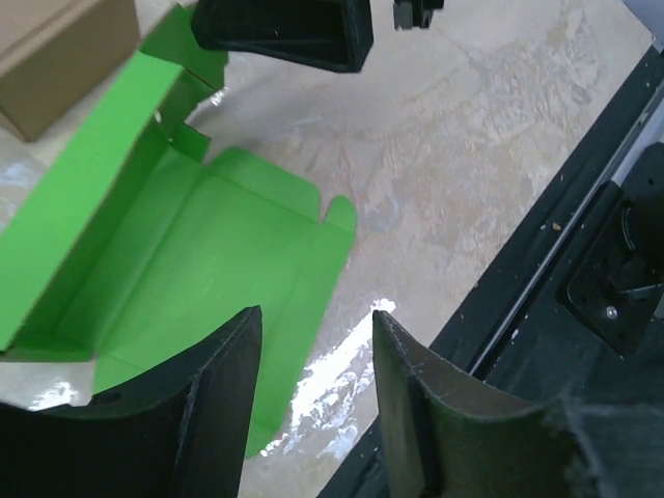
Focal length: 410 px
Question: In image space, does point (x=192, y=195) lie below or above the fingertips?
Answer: above

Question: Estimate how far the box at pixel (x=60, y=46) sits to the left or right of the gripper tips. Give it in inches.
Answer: 5.0 inches to the left

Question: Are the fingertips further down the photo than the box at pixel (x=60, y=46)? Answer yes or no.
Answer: yes

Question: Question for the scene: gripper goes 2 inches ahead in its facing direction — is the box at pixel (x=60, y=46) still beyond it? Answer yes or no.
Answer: yes

